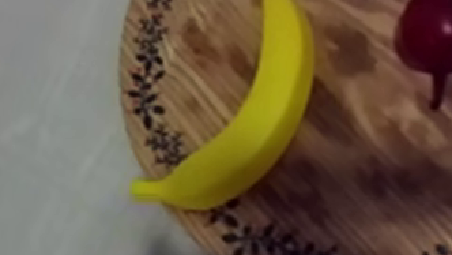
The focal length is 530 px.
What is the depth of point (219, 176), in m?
0.272
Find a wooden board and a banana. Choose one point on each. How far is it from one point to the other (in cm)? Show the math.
Wooden board: pixel (379, 207), depth ~ 27.5 cm
Banana: pixel (252, 105), depth ~ 27.2 cm
Offset across the image ~ 8.8 cm
Depth offset = 27.5 - 27.2 = 0.3 cm
Straight-line distance = sqrt(offset across the image**2 + depth offset**2) = sqrt(8.8**2 + 0.3**2) = 8.8 cm
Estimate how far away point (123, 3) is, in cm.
35.1
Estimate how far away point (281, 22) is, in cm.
27.7
